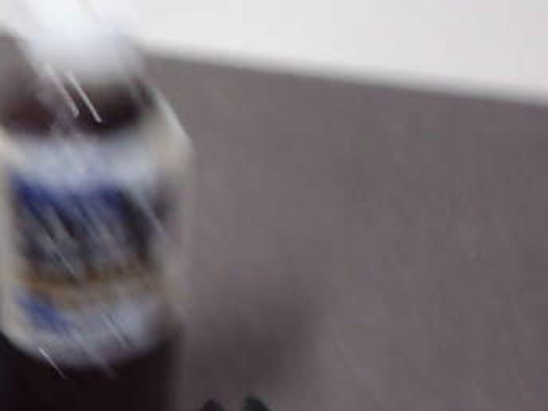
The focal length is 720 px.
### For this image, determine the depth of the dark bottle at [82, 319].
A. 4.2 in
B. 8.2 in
B. 8.2 in

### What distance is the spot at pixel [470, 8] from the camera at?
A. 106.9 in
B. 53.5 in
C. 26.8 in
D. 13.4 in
C. 26.8 in

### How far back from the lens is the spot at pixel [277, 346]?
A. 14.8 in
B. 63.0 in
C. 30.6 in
A. 14.8 in

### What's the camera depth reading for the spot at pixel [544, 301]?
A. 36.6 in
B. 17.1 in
B. 17.1 in

